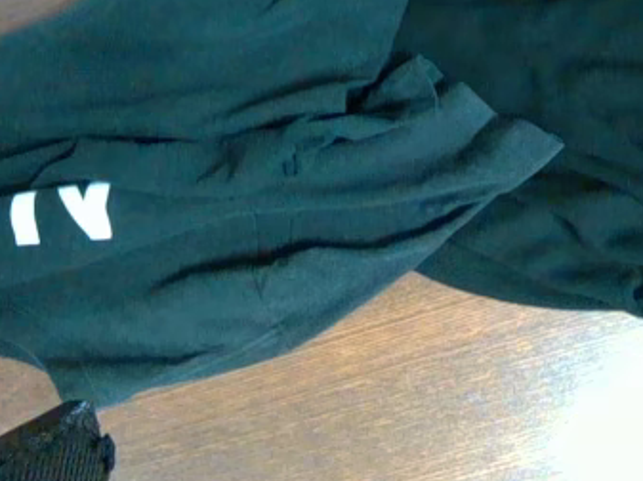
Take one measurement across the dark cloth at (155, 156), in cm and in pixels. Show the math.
Actual size ~ 27.5 cm
Edges: (46, 21), (302, 340)
Apparent size = sqrt((302 - 46)**2 + (340 - 21)**2) = 409 px
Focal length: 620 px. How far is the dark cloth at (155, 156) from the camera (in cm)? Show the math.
Depth = focal length * actual size / apparent size = 620 * 27.5 / 409 = 41.7 cm
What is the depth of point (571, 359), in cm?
39.9
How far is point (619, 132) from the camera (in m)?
0.395
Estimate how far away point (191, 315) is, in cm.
39.9
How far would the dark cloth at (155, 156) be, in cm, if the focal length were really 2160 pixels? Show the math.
Depth = focal length * actual size / apparent size = 2160 * 27.5 / 409 = 145.2 cm
